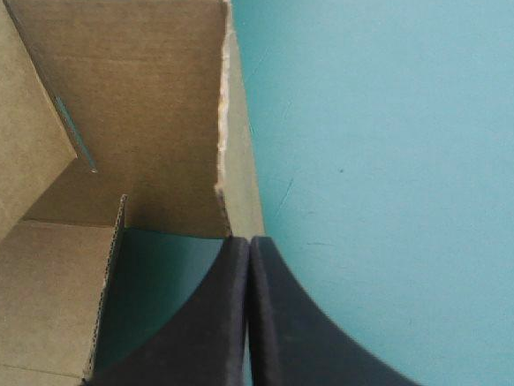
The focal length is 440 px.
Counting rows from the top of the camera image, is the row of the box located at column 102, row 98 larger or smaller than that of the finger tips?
The row number is smaller for the box located at column 102, row 98.
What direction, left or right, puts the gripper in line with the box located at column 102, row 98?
Left, no doubt.
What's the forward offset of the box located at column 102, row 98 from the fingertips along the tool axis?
10.9 cm or so.
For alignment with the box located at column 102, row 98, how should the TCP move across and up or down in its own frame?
It's 7.2 cm left and 2.2 cm up.
